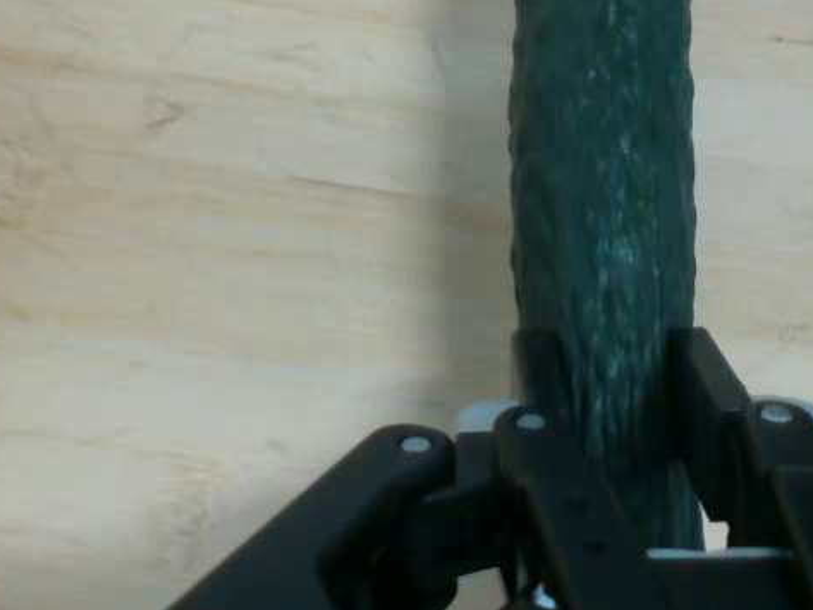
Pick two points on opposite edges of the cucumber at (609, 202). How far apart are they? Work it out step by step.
Physical span ≈ 3.5 cm
Endpoints: (511, 204), (693, 202)
Span in pixels = √((693 - 511)² + (204 - 202)²) = 182 px
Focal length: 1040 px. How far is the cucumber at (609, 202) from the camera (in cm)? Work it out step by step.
Distance = focal length × physical span / span in pixels = 1040 × 3.5 / 182 = 20.0 cm
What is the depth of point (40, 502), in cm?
23.1
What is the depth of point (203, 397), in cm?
24.3
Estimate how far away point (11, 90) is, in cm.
26.9
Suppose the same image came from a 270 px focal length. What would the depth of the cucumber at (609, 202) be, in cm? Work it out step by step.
Distance = focal length × physical span / span in pixels = 270 × 3.5 / 182 = 5.2 cm
